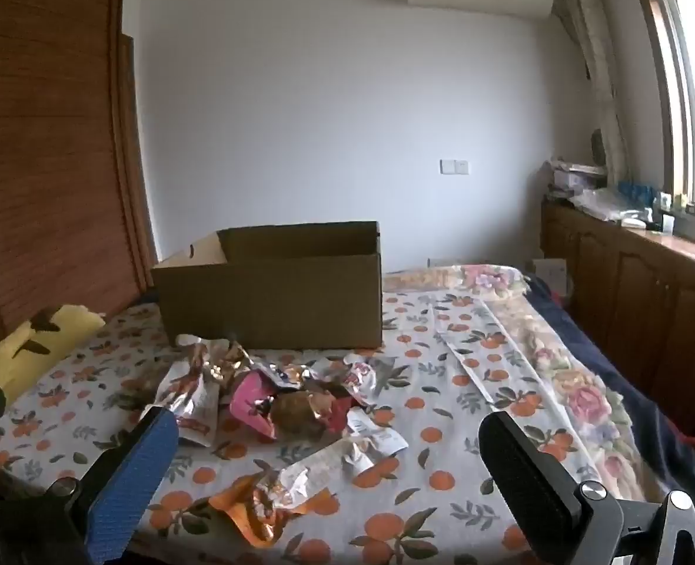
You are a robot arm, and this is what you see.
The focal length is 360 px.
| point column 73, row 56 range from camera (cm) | 76 |
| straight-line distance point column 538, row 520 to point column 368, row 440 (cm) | 24 |
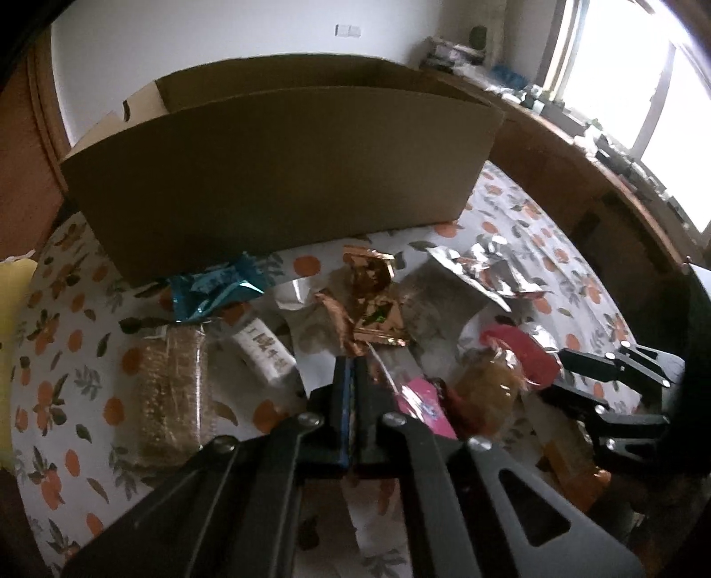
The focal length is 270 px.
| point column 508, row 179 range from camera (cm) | 35 |
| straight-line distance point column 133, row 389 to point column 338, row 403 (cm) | 15 |
